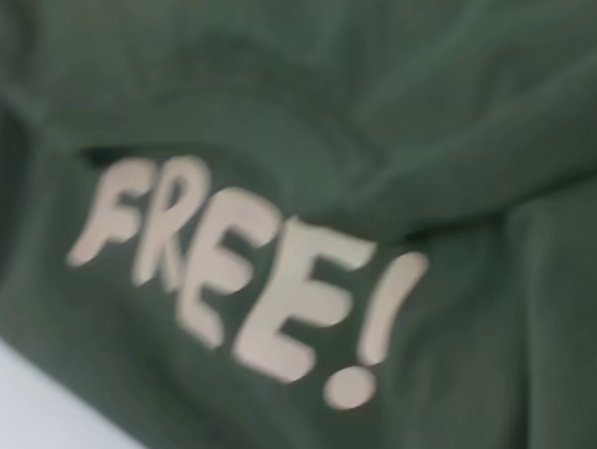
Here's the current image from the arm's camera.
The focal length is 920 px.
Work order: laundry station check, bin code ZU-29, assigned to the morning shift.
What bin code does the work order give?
ZU-29
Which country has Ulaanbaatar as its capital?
Mongolia
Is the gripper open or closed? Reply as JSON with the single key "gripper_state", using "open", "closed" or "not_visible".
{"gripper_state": "not_visible"}
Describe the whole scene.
A rumpled dark green piece of fabric, probably a garment, fills most of the blurry view. Pale, chunky lettering on it reads "FREE!" and slants down to the right. A bit of white surface shows in the bottom-left corner.
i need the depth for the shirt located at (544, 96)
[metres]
0.247 m
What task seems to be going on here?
It looks like cloth handling, perhaps folding or straightening a garment, though no action is clearly shown.
